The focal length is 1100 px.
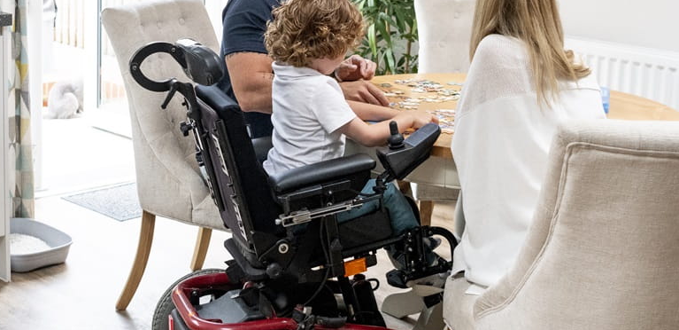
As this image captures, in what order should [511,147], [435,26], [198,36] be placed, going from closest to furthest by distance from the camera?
[511,147] < [198,36] < [435,26]

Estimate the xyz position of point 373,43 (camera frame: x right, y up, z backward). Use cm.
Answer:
(13, 48, -441)

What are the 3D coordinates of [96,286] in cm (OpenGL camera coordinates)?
(-77, -39, -350)

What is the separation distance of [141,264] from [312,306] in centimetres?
83

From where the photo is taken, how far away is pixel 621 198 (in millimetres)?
1824

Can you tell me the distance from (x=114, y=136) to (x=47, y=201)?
3.23 ft

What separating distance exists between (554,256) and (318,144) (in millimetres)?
736

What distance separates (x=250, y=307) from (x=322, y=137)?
437 millimetres

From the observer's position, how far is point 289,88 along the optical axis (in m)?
2.47

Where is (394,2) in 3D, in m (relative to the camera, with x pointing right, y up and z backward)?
(0.23, 0.67, -4.55)

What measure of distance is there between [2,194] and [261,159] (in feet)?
3.59

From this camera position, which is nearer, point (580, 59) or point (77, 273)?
point (580, 59)

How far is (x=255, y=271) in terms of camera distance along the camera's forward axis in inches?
98.7

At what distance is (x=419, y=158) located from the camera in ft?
7.86

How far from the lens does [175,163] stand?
9.90 feet

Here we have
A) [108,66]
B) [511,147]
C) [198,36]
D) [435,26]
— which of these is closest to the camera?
[511,147]

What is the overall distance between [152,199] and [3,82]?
67 cm

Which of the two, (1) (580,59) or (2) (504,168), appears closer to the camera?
(2) (504,168)

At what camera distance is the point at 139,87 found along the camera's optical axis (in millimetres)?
3006

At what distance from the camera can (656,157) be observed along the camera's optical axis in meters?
1.78

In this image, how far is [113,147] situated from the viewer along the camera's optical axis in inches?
203

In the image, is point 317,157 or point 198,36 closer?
point 317,157

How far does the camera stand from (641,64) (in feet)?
12.9
